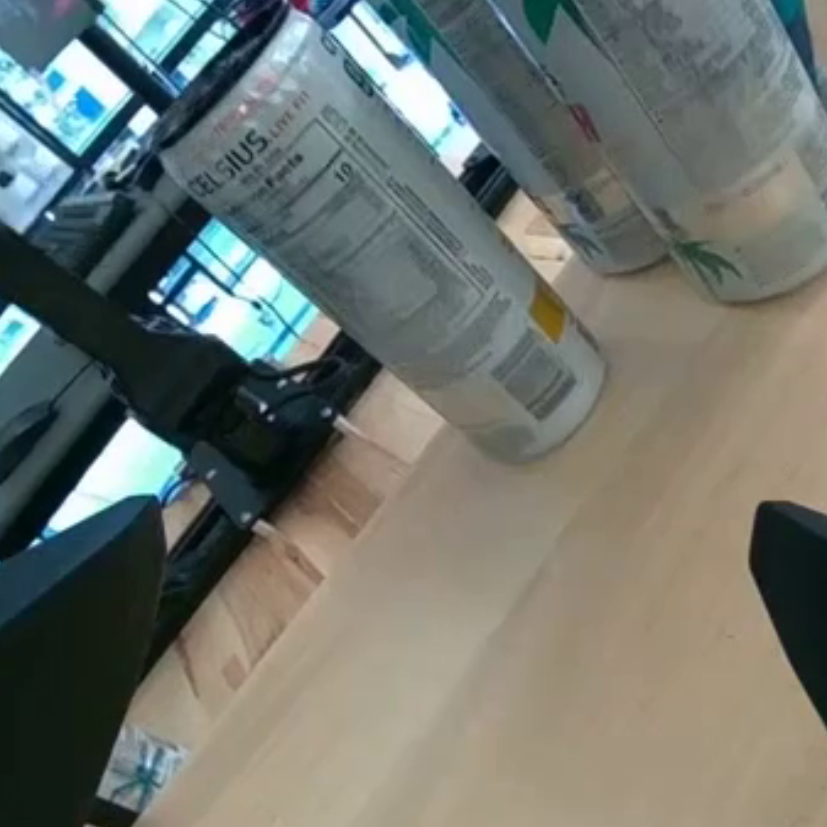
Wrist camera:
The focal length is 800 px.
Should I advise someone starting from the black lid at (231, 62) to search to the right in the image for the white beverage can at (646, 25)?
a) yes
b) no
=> a)
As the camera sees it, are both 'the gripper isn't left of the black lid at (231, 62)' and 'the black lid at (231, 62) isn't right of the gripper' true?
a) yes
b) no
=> a)
